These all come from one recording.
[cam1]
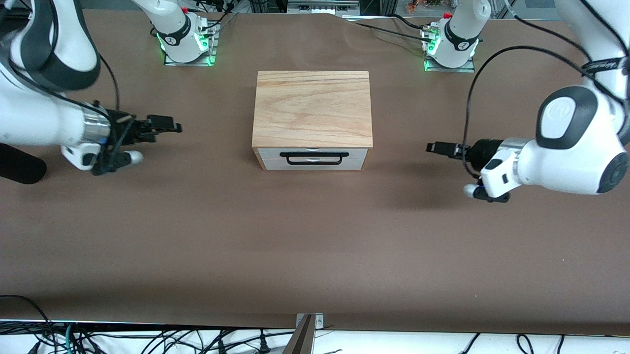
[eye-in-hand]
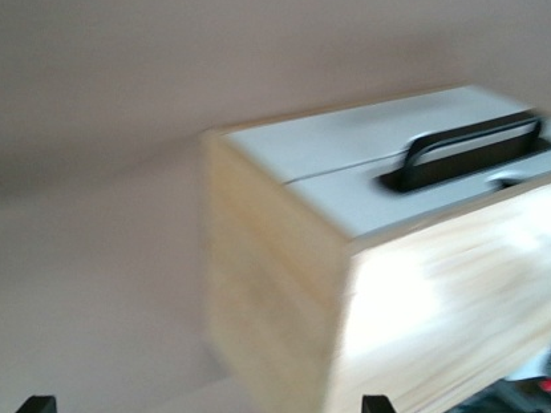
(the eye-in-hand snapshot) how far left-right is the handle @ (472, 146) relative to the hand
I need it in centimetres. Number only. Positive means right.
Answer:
19.5
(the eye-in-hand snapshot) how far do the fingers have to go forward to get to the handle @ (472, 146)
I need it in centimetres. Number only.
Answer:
26.0
